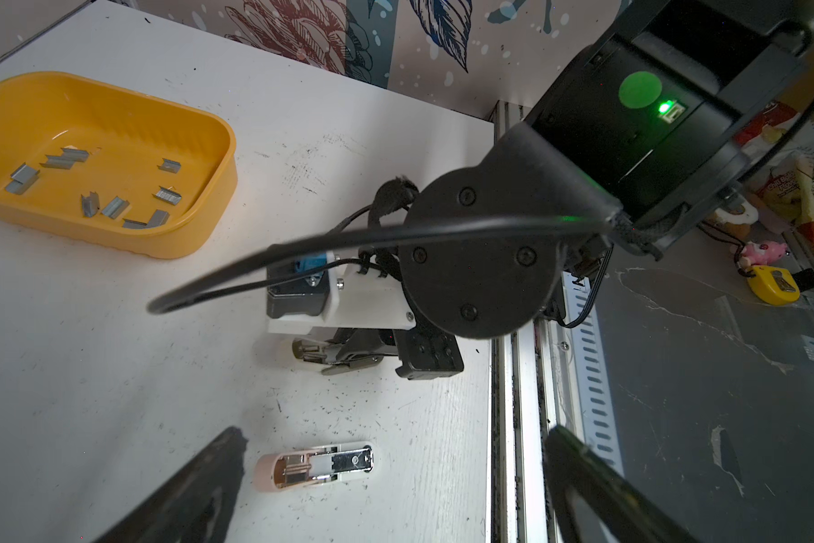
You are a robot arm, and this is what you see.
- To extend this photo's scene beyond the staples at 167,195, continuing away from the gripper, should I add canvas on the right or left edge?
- Left.
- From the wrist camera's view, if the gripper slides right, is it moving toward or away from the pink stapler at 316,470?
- Away from.
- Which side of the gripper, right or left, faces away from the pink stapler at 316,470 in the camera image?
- Right.
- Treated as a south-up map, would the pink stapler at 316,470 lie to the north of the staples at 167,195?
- Yes.
